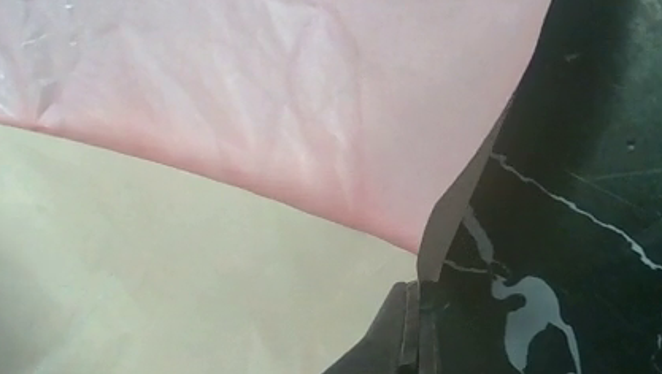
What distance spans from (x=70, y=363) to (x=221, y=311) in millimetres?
69

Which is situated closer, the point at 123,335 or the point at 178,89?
the point at 178,89

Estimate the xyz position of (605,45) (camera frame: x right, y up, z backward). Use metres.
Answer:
(0.064, 0.033, -0.153)

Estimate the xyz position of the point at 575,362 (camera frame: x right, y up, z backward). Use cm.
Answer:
(6.2, -4.5, -16.7)

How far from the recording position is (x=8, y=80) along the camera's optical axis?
25.8cm

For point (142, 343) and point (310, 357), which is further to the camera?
point (142, 343)

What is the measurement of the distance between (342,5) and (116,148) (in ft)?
0.312

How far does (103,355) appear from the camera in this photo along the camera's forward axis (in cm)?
24.7

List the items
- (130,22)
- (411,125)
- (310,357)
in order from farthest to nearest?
(130,22) > (310,357) > (411,125)

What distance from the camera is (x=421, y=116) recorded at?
0.584ft

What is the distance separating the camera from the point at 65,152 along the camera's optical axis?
249mm

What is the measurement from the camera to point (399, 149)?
0.183 m

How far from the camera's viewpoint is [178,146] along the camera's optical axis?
0.729ft

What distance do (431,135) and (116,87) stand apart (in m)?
0.109

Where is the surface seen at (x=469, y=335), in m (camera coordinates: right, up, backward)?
(0.022, -0.024, -0.107)

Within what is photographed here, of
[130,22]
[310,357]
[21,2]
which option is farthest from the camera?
[21,2]

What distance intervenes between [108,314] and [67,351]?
0.023 meters

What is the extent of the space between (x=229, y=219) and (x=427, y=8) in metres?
0.089

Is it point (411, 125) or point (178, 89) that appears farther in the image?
point (178, 89)

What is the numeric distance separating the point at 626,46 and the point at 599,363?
78 millimetres

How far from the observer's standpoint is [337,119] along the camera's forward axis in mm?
191

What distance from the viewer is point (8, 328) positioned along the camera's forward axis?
0.267 m

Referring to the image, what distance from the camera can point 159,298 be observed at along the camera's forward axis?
23.4cm
